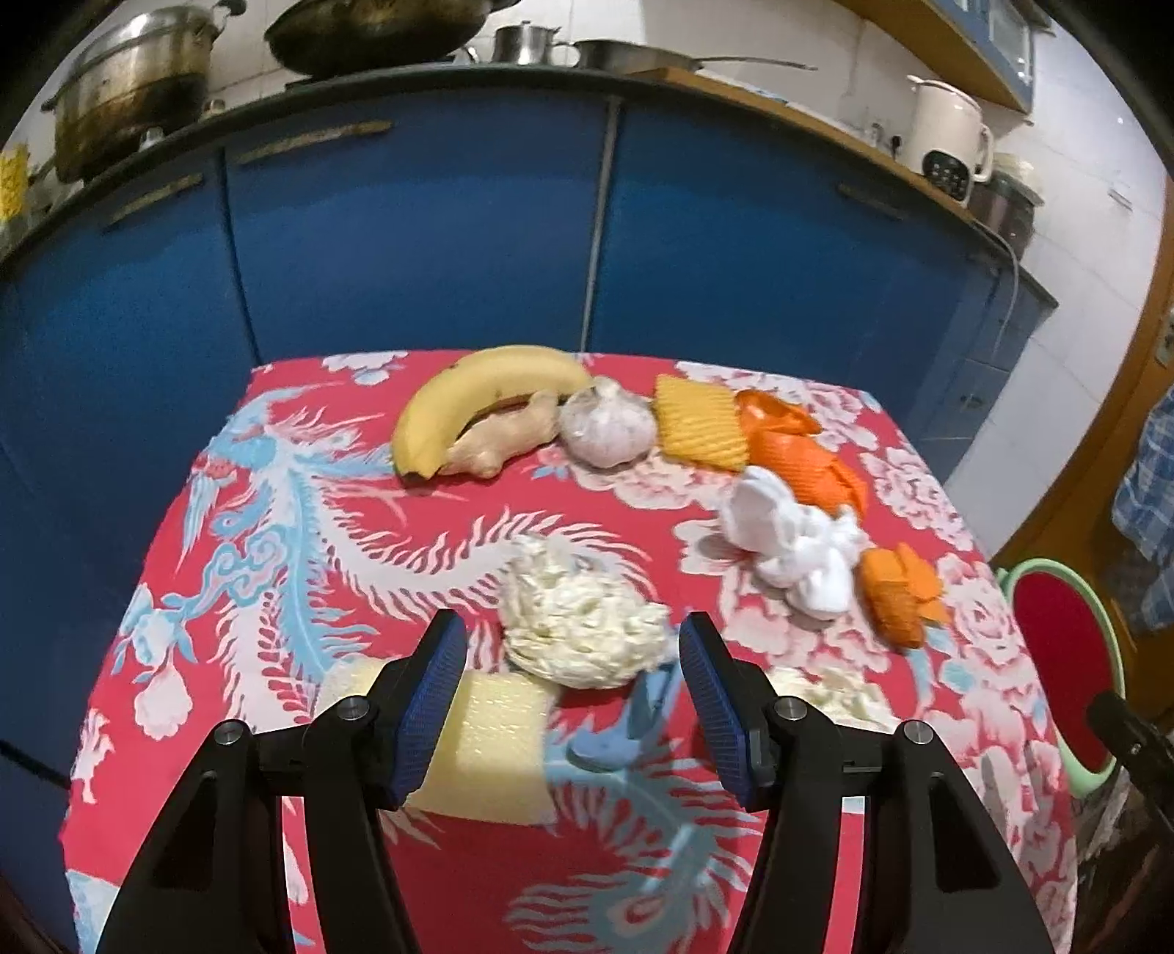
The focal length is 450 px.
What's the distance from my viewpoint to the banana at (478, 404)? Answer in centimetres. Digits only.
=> 26
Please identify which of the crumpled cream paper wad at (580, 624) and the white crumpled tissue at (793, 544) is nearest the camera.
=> crumpled cream paper wad
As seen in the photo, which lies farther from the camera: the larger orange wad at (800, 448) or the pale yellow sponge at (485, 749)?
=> larger orange wad
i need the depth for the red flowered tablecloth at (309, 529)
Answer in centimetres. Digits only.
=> 21
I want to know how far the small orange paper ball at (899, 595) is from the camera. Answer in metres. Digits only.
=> 0.18
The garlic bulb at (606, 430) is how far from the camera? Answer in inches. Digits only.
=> 9
